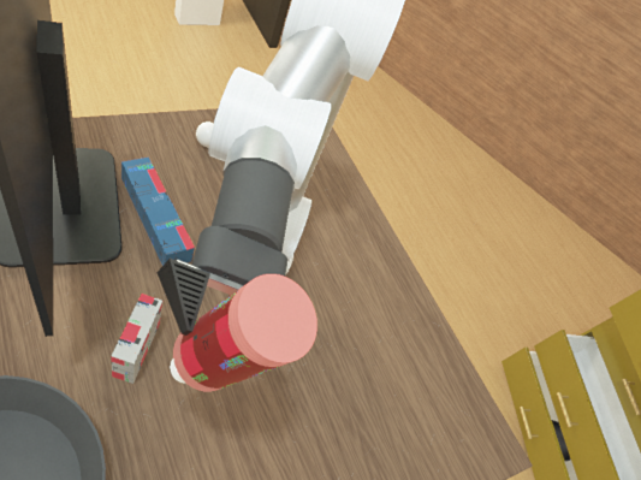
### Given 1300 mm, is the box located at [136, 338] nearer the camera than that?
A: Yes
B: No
A

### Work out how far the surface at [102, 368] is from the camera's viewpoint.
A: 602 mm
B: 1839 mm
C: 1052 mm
A

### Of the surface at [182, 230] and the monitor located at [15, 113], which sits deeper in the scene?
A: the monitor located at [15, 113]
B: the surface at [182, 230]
B

